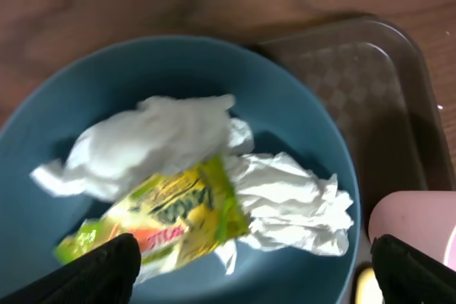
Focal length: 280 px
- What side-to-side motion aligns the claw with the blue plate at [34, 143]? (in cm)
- 12.3 cm left
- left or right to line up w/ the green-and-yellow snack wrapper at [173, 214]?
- left
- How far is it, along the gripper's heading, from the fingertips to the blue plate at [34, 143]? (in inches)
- 2.7 in
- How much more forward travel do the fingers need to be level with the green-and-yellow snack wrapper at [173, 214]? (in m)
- 0.049 m
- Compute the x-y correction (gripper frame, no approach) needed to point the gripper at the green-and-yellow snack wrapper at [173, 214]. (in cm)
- 4.4 cm left; 2.5 cm down
